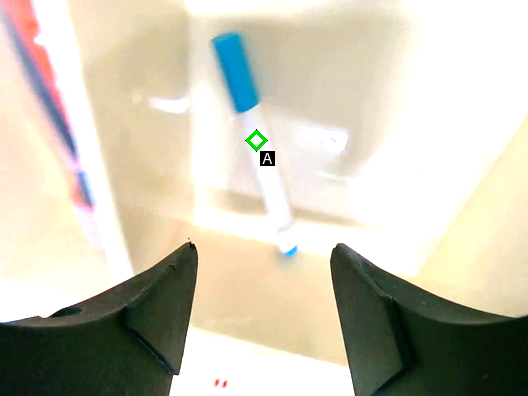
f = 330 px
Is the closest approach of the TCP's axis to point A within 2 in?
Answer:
Yep.
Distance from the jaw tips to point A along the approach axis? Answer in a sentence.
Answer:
It's 1.8 in.
